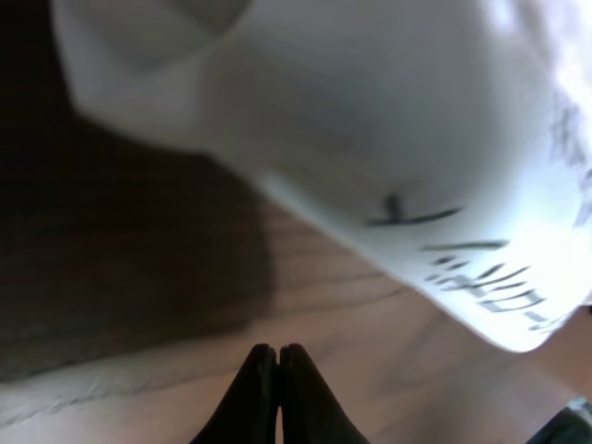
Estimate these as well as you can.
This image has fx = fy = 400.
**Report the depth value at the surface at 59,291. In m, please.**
Looks like 0.069 m.

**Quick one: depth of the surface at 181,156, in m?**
Close to 0.072 m.

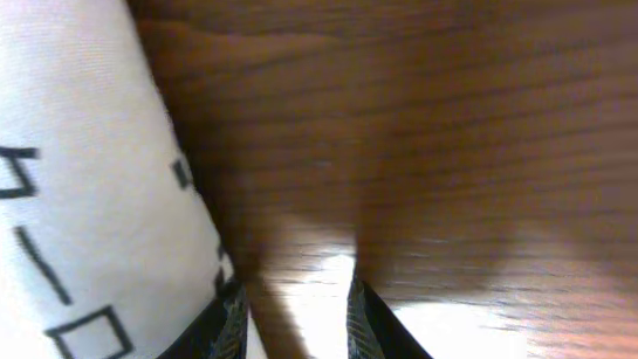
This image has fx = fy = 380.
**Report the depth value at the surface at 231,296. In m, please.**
Looks like 0.082 m.

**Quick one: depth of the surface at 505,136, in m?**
Close to 0.076 m.

